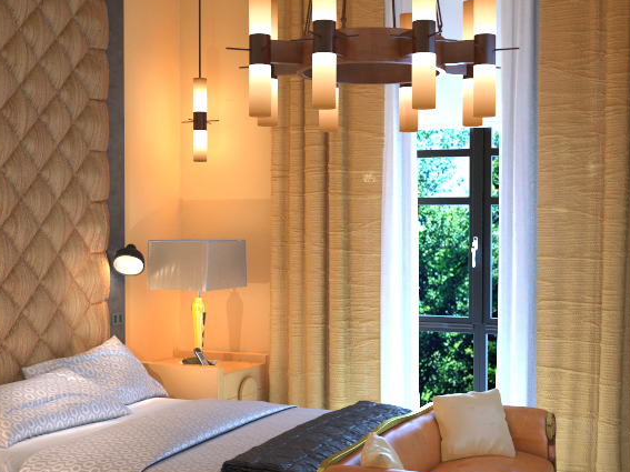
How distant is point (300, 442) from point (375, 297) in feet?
6.27

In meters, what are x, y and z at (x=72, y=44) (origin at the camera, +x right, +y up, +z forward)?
(-1.33, 1.05, 5.49)

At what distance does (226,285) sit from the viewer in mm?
5984

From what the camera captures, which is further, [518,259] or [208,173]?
[208,173]

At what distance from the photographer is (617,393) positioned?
529cm

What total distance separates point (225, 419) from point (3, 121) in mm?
1868

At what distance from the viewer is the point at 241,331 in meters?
6.48

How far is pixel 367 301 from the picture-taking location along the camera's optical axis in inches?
234

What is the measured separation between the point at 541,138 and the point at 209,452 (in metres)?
2.62

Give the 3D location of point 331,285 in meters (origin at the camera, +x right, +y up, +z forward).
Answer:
(0.10, -0.30, 5.98)

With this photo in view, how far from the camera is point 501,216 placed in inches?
223

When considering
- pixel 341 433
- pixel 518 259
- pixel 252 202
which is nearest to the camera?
pixel 341 433

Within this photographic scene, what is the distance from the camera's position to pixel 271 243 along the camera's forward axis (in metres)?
6.16

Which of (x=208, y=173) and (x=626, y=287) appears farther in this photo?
(x=208, y=173)

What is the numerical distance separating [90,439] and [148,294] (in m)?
2.06

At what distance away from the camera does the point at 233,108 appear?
649cm

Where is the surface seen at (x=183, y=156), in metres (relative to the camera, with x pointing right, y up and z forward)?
(-0.88, 0.54, 6.65)

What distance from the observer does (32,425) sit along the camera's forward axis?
451 centimetres

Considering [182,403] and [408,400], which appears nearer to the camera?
[182,403]

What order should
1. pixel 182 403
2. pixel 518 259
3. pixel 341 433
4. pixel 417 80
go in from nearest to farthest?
1. pixel 417 80
2. pixel 341 433
3. pixel 182 403
4. pixel 518 259

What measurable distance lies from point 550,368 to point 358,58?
2.52 meters

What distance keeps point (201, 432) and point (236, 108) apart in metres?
2.67

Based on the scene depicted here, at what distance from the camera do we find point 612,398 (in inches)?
208
